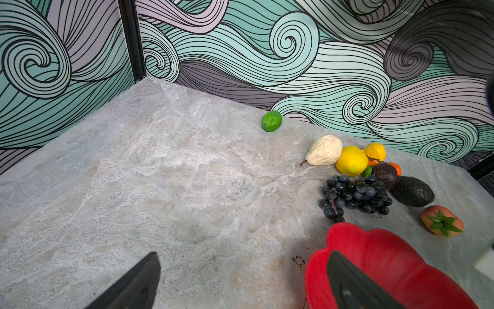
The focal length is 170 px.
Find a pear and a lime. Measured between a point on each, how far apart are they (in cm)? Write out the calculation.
Pear: at (324, 150), depth ≈ 41.9 cm
Lime: at (271, 121), depth ≈ 47.7 cm
Offset in the image plane ≈ 14.2 cm
Depth offset = 47.7 − 41.9 = 5.8 cm
Distance = √(offset in the image plane² + depth offset²) = √(14.2² + 5.8²) = 15.3 cm
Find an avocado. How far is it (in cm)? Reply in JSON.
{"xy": [413, 191], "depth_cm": 39.0}
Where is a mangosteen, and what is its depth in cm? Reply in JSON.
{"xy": [384, 174], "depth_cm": 39.9}
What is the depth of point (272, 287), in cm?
24.2
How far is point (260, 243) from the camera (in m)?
0.280
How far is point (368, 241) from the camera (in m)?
0.276
